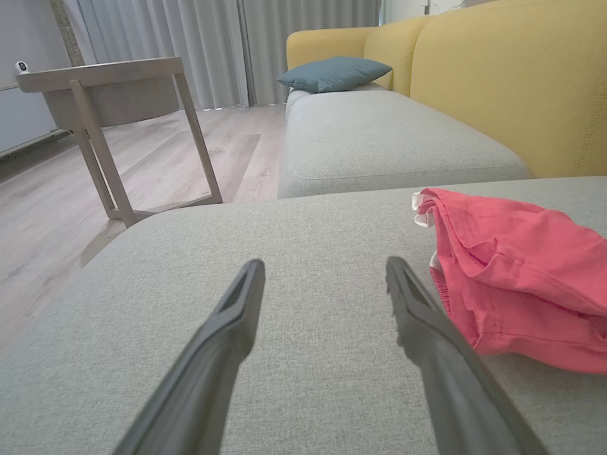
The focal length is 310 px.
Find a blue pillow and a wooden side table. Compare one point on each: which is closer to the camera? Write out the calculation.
Blue pillow: at (333, 72), depth ≈ 159.3 cm
Wooden side table: at (103, 83), depth ≈ 76.5 cm
Comparison: 76.5 < 159.3
Answer: wooden side table
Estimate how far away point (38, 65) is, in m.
2.39
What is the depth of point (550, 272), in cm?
19.9
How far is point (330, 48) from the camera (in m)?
2.51
